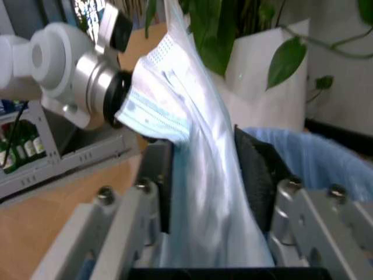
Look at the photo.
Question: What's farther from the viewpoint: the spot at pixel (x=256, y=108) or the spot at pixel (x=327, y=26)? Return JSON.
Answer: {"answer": "spot at pixel (x=327, y=26)"}

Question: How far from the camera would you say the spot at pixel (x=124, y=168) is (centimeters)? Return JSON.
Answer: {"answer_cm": 117.6}

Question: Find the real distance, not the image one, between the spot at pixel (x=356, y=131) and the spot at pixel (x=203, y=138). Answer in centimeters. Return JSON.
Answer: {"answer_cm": 92.9}

